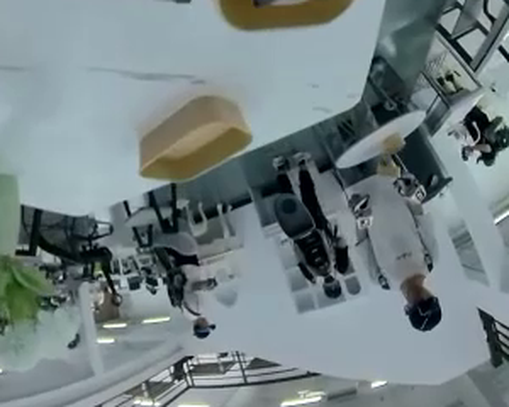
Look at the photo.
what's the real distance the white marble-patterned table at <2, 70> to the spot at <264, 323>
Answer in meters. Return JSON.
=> {"value_m": 4.29}
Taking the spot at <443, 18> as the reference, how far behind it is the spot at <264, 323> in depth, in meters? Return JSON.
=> {"value_m": 2.56}
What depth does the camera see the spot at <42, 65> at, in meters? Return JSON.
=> {"value_m": 0.16}
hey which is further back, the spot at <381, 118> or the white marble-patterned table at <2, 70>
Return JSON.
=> {"value": "spot at <381, 118>"}
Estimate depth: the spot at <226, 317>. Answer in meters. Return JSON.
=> {"value_m": 4.23}
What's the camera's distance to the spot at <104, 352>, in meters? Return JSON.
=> {"value_m": 4.39}
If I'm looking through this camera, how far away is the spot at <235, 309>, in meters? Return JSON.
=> {"value_m": 4.15}
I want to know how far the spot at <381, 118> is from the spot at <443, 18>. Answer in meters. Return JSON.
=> {"value_m": 1.03}
